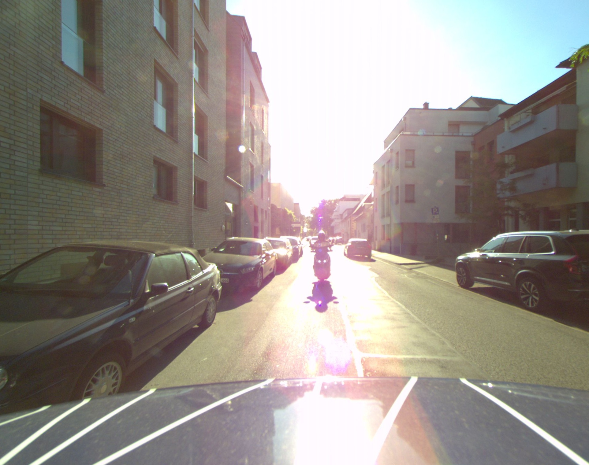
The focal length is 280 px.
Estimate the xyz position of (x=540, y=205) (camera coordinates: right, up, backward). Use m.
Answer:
(13.58, 1.47, -14.17)

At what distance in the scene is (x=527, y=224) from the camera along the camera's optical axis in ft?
53.2

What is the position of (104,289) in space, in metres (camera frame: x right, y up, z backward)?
(-1.94, -0.59, -3.07)

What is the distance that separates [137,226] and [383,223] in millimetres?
23804

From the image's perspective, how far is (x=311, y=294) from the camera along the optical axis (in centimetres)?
784

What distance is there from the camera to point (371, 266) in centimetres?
1559

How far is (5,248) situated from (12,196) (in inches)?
32.8

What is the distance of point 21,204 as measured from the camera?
510cm

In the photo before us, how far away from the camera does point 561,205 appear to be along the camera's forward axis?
1296 centimetres

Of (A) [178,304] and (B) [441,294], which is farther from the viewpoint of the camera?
(B) [441,294]

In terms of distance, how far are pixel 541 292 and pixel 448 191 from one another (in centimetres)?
1922

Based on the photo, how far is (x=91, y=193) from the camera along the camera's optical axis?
651 centimetres

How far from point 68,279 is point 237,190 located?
14466 mm

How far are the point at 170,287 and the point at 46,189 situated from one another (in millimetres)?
3685

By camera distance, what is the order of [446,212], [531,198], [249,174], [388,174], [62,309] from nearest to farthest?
1. [62,309]
2. [531,198]
3. [249,174]
4. [446,212]
5. [388,174]

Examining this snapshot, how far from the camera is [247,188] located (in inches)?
764

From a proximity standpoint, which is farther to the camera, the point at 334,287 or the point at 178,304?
the point at 334,287

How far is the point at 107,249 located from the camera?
274 inches

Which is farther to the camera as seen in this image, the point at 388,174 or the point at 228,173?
the point at 388,174

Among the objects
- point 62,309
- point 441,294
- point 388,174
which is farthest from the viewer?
point 388,174

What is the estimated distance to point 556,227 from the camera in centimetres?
1480

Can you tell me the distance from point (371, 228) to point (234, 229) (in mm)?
24293

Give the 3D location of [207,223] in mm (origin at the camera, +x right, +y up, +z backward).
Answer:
(-3739, 408, -12698)
